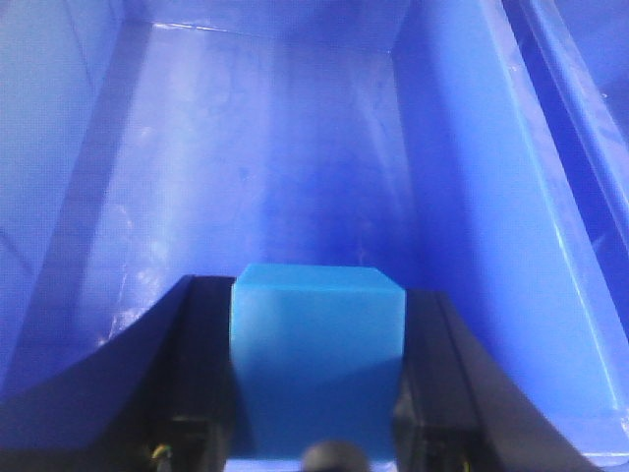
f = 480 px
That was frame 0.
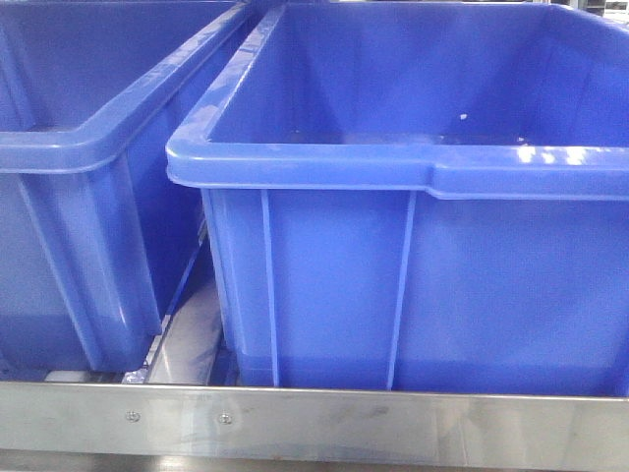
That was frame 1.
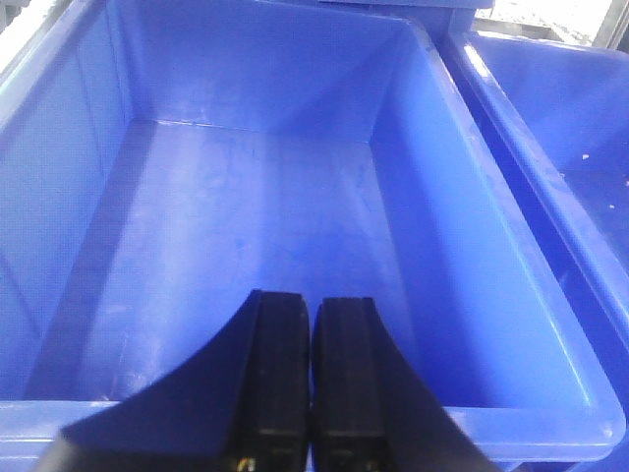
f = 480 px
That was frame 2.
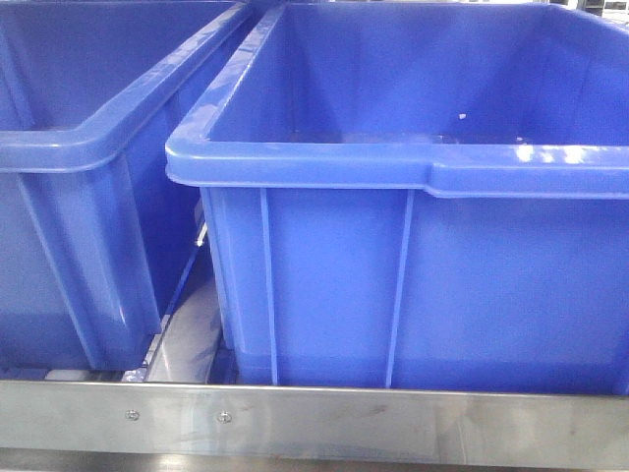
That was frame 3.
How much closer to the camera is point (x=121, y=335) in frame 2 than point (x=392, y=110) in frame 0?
137 millimeters
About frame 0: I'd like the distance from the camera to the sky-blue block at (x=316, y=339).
approx. 88 millimeters
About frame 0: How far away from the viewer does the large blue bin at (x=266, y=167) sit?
approx. 464 millimeters
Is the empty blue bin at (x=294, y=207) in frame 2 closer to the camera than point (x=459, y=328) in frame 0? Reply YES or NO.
NO
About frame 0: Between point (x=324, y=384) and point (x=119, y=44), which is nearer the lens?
point (x=324, y=384)
